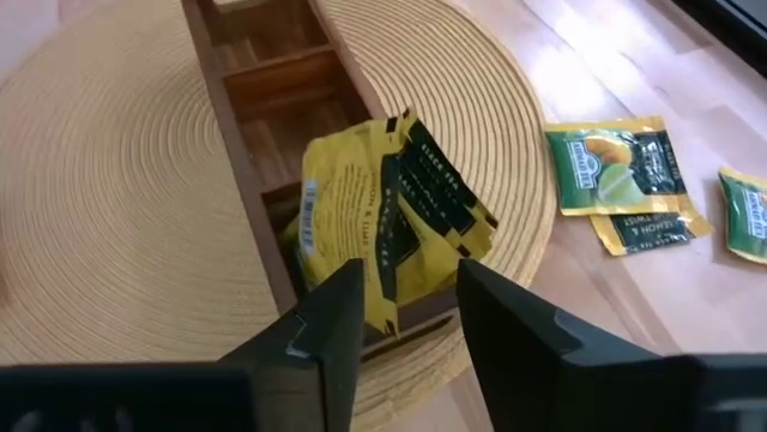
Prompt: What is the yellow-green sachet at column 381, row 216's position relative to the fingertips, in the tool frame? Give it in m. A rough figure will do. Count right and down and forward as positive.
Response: [-0.01, -0.01, +0.02]

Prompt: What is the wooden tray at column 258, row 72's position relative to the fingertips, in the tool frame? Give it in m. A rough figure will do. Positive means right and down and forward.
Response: [-0.08, -0.05, +0.13]

